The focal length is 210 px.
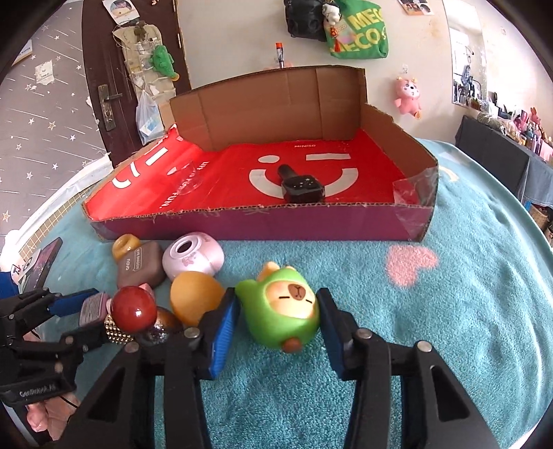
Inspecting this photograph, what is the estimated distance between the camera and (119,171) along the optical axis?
9.19 inches

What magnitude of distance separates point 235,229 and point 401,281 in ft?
0.42

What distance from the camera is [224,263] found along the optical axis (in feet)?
0.53

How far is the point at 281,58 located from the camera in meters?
0.84

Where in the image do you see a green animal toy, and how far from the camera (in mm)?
(280, 311), 91 mm

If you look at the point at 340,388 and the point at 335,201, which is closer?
the point at 340,388

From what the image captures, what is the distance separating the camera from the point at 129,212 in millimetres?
231

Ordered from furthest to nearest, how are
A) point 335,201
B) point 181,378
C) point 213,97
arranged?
1. point 213,97
2. point 335,201
3. point 181,378

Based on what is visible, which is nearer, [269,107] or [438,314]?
[438,314]

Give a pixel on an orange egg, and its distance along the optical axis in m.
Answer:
(195, 296), 0.115 m

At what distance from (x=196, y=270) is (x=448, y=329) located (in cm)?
16.8

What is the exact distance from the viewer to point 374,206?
4.77 inches

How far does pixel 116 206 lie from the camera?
0.23 m

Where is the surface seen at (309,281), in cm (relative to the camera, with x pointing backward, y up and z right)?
(-13.8, -2.8, 2.2)

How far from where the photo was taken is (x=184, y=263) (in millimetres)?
135

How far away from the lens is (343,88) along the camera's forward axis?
269 mm

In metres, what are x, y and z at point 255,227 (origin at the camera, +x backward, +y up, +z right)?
(-0.157, 0.010, -0.016)

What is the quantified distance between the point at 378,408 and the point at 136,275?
174 millimetres

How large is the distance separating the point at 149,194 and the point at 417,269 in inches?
12.85
